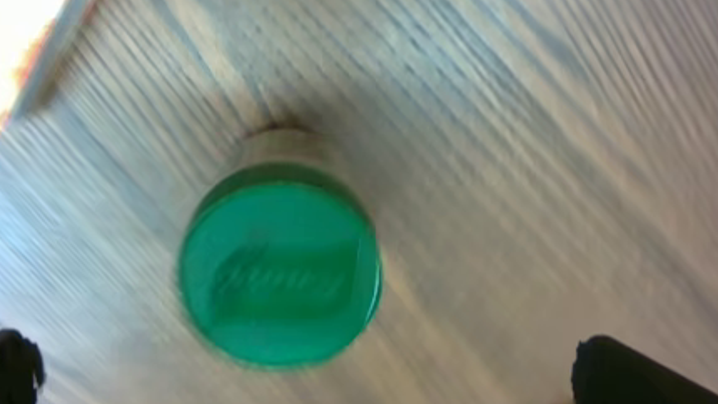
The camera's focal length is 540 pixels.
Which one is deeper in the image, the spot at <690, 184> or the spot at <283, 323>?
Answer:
The spot at <690, 184>.
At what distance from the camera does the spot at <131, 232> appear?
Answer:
0.248m.
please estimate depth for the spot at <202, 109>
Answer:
0.233m.
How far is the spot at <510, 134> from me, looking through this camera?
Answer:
0.252m.
